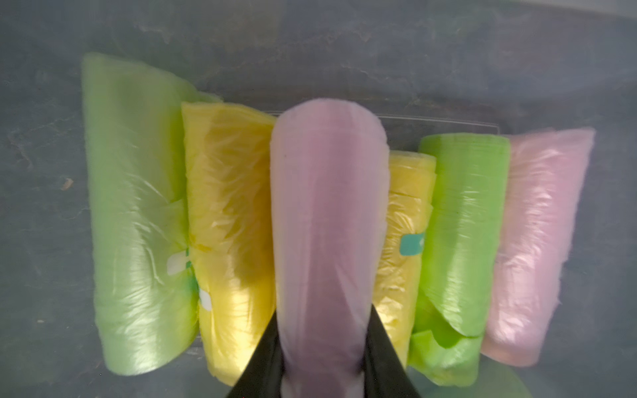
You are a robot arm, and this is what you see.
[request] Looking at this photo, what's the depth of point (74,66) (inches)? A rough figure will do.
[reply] Approximately 5in.
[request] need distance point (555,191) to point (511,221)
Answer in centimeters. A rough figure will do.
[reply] Roughly 3cm.
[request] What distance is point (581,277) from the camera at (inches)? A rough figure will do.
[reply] Estimated at 8in.
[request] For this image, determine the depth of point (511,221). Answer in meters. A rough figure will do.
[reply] It's roughly 0.14m from the lens.
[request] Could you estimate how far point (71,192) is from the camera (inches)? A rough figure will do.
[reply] Estimated at 6in.
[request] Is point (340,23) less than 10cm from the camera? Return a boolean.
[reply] False
